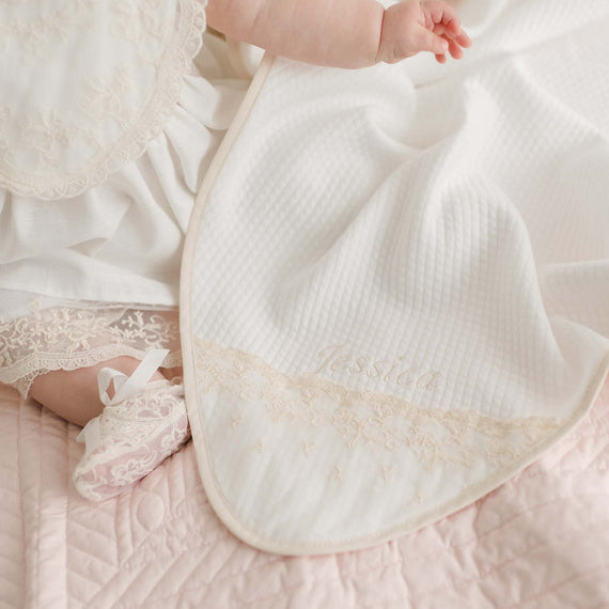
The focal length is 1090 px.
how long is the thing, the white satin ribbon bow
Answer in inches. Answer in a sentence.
At its longest, the white satin ribbon bow measures roughly 3.2 inches.
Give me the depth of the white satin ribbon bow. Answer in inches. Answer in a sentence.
The z-distance from the camera to the white satin ribbon bow is 28.4 inches.
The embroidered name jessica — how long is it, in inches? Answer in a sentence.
The true length of the embroidered name jessica, not its pixel size, is 3.2 inches.
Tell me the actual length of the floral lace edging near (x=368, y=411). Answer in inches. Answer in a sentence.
The actual length of the floral lace edging near (x=368, y=411) is close to 8.6 inches.
